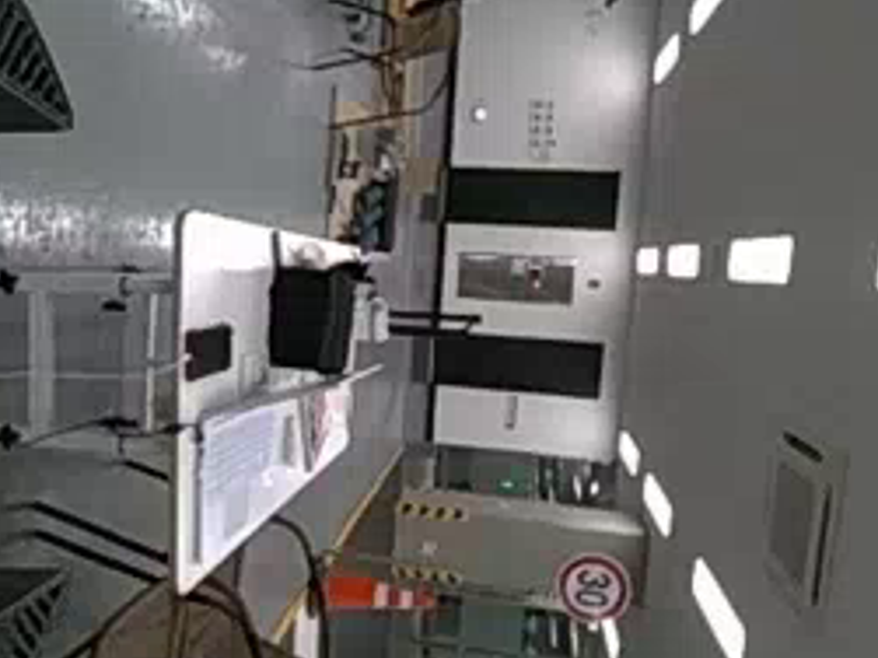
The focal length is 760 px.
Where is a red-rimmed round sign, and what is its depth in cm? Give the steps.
Location: (592, 586)
Opposite edges: (557, 588), (631, 588)
Span in pixels = 631 − 557 = 74 px
Real span ≈ 45.1 cm
Distance = focal length × real span / span in pixels = 760 × 45.1 / 74 = 463.2 cm
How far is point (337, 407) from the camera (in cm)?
210.9
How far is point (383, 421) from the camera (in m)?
7.730
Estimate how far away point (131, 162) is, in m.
2.378
